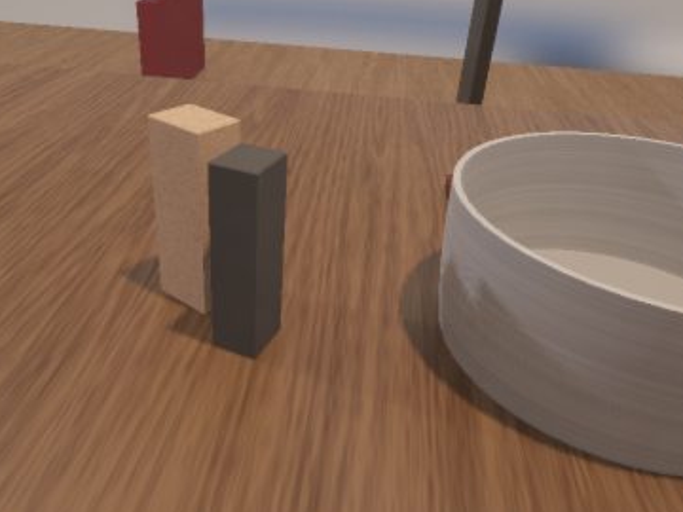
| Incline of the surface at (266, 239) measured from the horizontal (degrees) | 90° |
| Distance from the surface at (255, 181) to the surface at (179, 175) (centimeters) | 7.4 cm |
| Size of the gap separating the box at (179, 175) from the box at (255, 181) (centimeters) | 1.8 cm |
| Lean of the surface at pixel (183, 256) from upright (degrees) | 0° |
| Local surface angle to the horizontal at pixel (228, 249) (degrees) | 90° |
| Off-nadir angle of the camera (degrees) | 60° |
